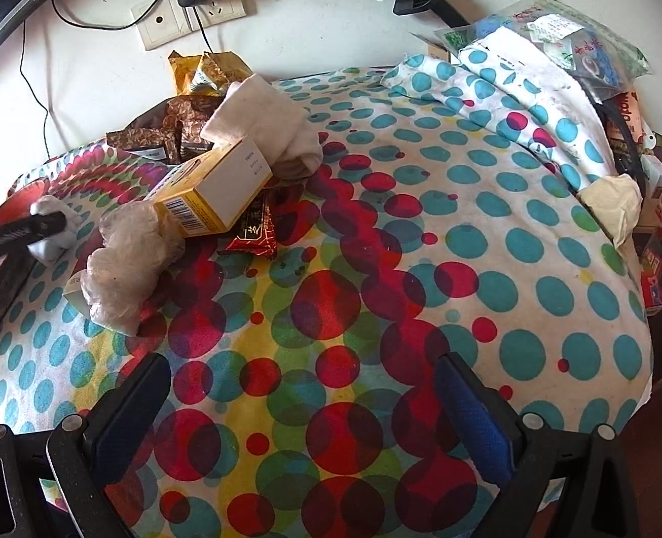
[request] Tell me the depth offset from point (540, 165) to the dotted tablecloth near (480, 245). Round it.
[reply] -4 centimeters
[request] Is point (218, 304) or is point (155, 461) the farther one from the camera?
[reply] point (218, 304)
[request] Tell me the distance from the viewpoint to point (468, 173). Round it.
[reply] 20 centimeters
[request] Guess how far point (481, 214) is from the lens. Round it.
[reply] 17 centimeters
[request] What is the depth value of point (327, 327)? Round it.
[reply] 14 centimeters
